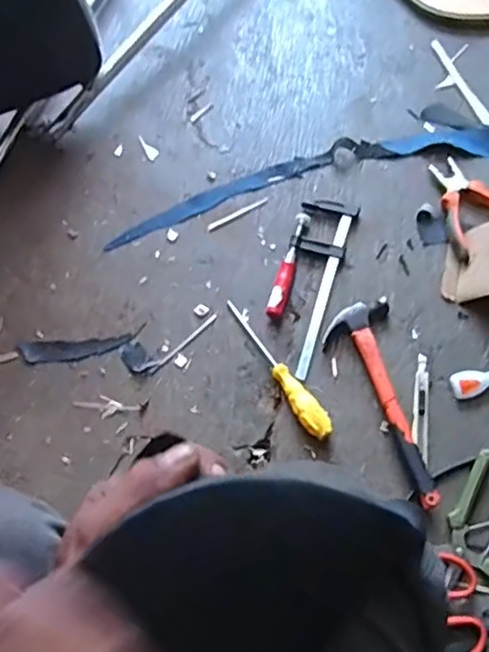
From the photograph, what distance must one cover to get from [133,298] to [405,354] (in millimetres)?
368

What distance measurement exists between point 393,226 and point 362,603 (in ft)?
1.920

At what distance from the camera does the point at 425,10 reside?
975mm

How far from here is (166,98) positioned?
96.7cm

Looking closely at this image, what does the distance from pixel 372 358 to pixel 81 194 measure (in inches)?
19.03

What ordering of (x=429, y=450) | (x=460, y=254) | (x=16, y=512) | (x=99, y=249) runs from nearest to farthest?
1. (x=16, y=512)
2. (x=429, y=450)
3. (x=460, y=254)
4. (x=99, y=249)

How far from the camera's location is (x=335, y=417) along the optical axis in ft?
2.419

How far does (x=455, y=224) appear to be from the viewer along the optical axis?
2.624 ft

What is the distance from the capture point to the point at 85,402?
78.7 cm

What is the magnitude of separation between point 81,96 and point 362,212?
1.483 feet

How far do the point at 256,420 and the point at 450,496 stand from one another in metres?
0.247

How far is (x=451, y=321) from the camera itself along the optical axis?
77.1 cm

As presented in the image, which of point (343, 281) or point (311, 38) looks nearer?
point (343, 281)

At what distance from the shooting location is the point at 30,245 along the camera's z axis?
35.07 inches

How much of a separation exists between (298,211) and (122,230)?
252 mm

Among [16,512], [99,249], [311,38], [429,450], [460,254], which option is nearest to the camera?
[16,512]

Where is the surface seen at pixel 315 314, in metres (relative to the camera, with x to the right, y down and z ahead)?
(0.093, -0.014, 0.789)

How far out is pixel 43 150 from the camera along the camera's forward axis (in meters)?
0.941

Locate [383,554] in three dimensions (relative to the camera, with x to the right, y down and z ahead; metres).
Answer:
(0.080, 0.132, 0.343)

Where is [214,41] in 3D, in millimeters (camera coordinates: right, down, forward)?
(-46, -459, 1018)

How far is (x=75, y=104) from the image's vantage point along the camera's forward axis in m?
0.938

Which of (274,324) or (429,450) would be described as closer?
(429,450)

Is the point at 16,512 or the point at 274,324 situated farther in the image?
the point at 274,324
